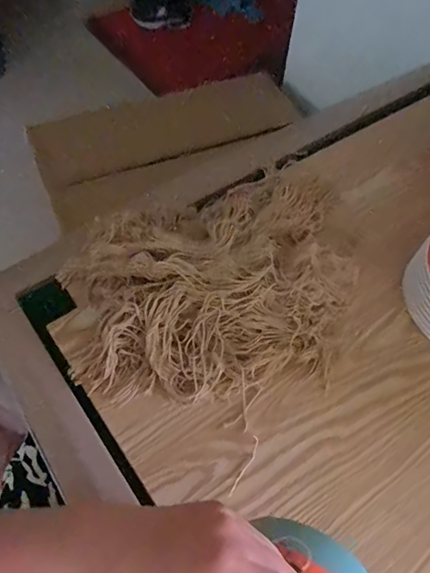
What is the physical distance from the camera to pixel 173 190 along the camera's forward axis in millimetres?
608

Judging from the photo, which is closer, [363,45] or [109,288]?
[109,288]

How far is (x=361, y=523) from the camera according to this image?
424 mm

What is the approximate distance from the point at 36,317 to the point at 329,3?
1.079 metres

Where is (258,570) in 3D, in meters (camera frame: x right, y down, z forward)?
(0.021, 0.135, 0.210)

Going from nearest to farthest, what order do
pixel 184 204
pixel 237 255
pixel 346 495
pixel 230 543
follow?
pixel 230 543, pixel 346 495, pixel 237 255, pixel 184 204

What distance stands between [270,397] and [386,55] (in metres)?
1.064

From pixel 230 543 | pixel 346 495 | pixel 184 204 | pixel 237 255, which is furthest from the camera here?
pixel 184 204

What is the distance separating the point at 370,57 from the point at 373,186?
73.2 cm

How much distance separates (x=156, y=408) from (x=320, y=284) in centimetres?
22.9

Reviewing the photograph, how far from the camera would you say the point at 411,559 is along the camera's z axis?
0.409 m

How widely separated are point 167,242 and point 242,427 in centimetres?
21.9

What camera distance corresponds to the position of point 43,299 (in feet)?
1.759

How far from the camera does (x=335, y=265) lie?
1.814 feet

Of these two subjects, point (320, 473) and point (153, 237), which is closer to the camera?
point (320, 473)

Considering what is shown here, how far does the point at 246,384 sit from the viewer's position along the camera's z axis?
0.486 m

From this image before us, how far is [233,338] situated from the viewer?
19.45 inches

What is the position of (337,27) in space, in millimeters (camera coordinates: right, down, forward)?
(304, -638, 1190)

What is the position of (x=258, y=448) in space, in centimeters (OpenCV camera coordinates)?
(4.3, 16.4, 45.7)

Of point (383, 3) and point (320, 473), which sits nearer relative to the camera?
point (320, 473)

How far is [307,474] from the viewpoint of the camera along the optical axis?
44.7cm

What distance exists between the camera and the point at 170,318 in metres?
0.484

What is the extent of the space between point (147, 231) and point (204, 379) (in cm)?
17.9
